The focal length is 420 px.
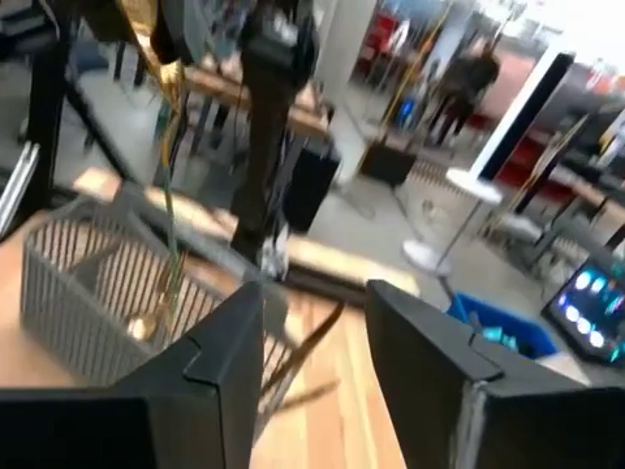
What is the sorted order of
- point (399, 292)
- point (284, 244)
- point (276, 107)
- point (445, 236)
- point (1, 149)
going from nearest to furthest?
point (399, 292) < point (276, 107) < point (284, 244) < point (1, 149) < point (445, 236)

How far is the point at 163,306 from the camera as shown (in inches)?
17.46

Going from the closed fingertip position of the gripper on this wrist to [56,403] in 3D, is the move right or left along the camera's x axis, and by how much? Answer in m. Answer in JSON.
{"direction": "left", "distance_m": 0.021}

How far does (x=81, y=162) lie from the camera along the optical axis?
222.6 centimetres

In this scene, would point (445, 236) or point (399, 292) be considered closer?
point (399, 292)

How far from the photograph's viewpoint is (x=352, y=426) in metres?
0.566

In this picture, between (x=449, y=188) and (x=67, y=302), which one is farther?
(x=449, y=188)

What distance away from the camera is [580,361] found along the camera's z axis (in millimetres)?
2909

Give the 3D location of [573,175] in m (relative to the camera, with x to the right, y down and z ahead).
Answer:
(2.286, -0.522, 3.921)

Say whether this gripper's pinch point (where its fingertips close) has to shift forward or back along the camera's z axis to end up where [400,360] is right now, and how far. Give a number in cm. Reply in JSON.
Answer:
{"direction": "back", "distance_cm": 2.4}

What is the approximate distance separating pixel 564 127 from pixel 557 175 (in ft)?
1.413

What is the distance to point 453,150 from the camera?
5.216 m

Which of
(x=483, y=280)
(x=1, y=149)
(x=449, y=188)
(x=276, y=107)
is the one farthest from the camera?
(x=449, y=188)

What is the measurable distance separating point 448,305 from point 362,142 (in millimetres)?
2470

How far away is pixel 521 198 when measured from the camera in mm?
4592

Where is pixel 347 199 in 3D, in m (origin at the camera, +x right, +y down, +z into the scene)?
(0.292, -0.302, 3.743)

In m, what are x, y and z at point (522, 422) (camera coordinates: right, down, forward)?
(0.025, 0.022, 0.053)

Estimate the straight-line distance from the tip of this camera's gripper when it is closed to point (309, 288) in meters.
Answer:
0.676

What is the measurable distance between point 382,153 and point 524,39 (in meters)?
2.066

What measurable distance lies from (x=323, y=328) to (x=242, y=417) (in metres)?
0.333

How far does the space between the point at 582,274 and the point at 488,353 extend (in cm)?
371.1

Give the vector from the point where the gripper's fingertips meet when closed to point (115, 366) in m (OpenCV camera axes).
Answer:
(-0.196, 0.113, 0.292)

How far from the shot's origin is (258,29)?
0.478 meters

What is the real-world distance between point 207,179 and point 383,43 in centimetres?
323.8

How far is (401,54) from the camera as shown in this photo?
197.77 inches

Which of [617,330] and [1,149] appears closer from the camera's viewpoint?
[1,149]

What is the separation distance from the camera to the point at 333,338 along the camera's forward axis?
2.315 ft
